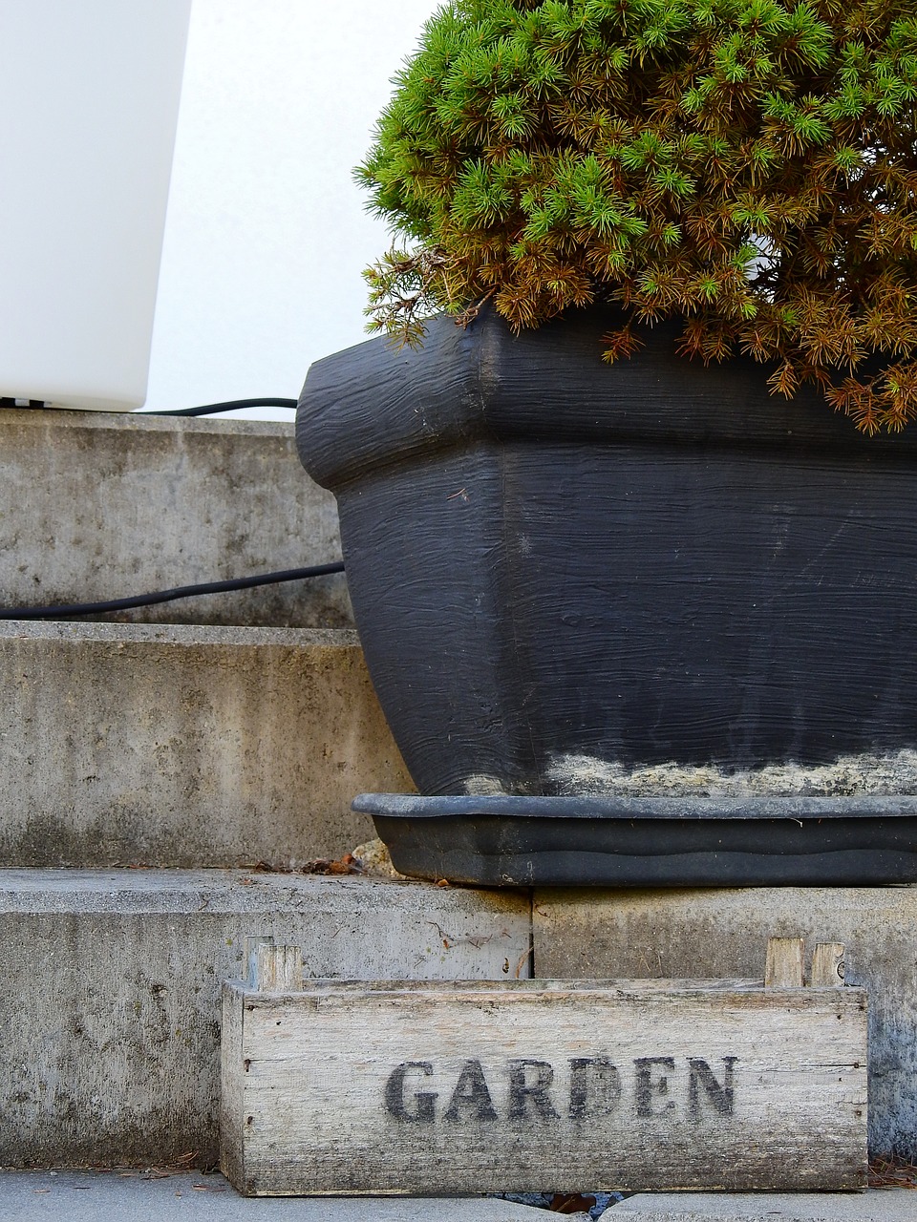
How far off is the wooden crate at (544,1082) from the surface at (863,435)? 50 cm
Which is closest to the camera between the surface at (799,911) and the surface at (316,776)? the surface at (799,911)
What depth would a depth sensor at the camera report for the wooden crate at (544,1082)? 120 cm
